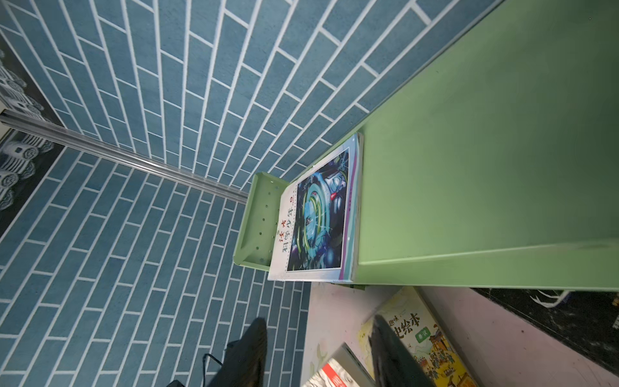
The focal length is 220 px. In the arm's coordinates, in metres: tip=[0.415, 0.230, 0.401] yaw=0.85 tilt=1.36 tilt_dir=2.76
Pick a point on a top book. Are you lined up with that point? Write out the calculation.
Top book: at (314, 249)
Spot straight below the gripper: (461, 350)
Gap right in the picture: about -0.154 m
Gap up in the picture: about 0.139 m
Picture right, in the arm's axes = (cos(yaw), sin(yaw)) = (cos(0.85), sin(0.85)) = (0.660, 0.751)
Picture up, in the arm's axes = (-sin(yaw), cos(yaw)) = (-0.751, 0.660)
Move = gap right * picture right + gap up * picture up = -0.154 * (0.660, 0.751) + 0.139 * (-0.751, 0.660) = (-0.206, -0.024) m
Goal = tip + move = (0.415, 0.230) + (-0.206, -0.024) = (0.209, 0.206) m
Length of the move = sqrt((-0.206)^2 + (-0.024)^2) = 0.207 m
Lined up (within 0.02 m)? 0.207 >= 0.02, so no
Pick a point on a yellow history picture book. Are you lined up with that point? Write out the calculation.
Yellow history picture book: at (407, 315)
Spot straight below the gripper: (461, 350)
Gap right in the picture: about -0.203 m
Gap up in the picture: about 0.099 m
Picture right, in the arm's axes = (cos(yaw), sin(yaw)) = (cos(0.85), sin(0.85)) = (0.660, 0.751)
Picture up, in the arm's axes = (-sin(yaw), cos(yaw)) = (-0.751, 0.660)
Move = gap right * picture right + gap up * picture up = -0.203 * (0.660, 0.751) + 0.099 * (-0.751, 0.660) = (-0.208, -0.087) m
Goal = tip + move = (0.415, 0.230) + (-0.208, -0.087) = (0.207, 0.143) m
Length of the move = sqrt((-0.208)^2 + (-0.087)^2) = 0.225 m
Lined up (within 0.02 m)? 0.225 >= 0.02, so no
